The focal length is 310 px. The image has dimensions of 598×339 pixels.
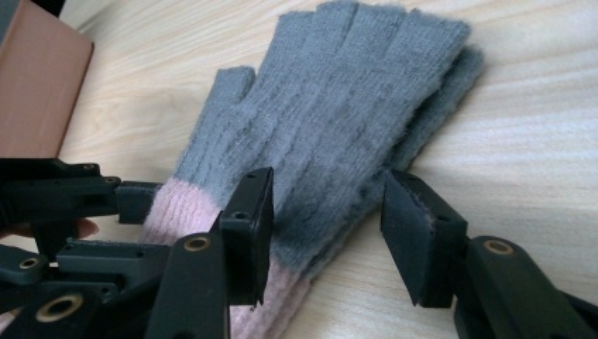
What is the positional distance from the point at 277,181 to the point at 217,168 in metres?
0.033

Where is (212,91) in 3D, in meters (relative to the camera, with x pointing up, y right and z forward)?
(0.043, -0.048, 0.169)

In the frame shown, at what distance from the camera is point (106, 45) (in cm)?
36.3

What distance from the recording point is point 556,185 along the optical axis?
0.087 m

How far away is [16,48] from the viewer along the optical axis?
31.7 centimetres

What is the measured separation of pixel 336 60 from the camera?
134 mm

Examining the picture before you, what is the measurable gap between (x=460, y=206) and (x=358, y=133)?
1.71 inches

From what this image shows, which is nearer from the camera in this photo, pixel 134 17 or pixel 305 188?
pixel 305 188

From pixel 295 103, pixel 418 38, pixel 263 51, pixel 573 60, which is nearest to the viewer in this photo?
pixel 573 60

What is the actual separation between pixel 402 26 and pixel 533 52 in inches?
1.77

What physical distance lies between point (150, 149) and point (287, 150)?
14.7cm

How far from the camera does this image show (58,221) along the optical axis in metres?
0.157

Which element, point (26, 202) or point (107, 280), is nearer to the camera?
point (107, 280)

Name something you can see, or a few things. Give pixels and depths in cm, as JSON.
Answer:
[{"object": "grey palm", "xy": [332, 141], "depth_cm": 12.2}]

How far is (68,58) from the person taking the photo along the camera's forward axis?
1.178ft

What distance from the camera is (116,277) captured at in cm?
9.7

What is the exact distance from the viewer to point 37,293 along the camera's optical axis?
0.298ft

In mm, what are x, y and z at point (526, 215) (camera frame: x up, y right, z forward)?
(-14, 67, 89)
